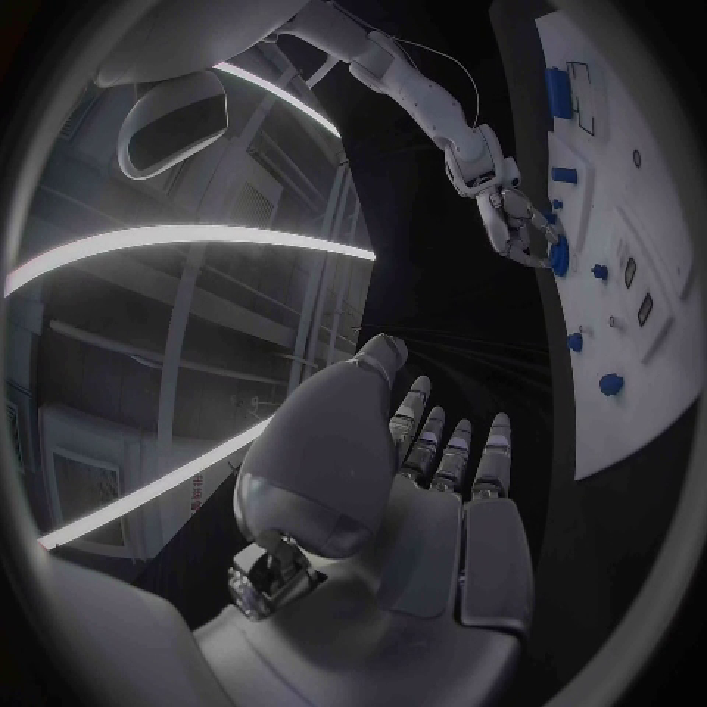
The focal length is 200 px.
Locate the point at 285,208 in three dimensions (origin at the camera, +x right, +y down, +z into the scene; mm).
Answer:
(-1092, -1777, 2646)

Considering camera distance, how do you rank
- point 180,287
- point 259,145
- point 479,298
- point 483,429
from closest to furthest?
point 483,429 < point 479,298 < point 180,287 < point 259,145

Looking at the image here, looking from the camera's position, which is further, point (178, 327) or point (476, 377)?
point (178, 327)

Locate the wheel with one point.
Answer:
(558,258)

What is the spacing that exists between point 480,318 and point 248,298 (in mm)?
2442

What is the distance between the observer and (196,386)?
1.930 m

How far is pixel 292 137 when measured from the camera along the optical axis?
251.6 cm

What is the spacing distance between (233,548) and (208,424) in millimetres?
2067

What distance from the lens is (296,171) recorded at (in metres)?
2.674

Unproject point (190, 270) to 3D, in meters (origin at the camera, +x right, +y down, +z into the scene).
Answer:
(-1.647, -0.672, 1.534)

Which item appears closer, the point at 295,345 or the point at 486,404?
the point at 486,404

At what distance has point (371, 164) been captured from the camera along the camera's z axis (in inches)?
51.58

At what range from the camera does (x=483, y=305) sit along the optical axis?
3.370ft

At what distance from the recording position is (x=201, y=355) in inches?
74.11

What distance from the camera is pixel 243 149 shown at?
199.2 cm

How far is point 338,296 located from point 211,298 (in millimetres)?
1780

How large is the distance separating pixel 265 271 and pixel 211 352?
1078 millimetres

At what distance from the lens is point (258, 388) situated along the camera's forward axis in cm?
250.7
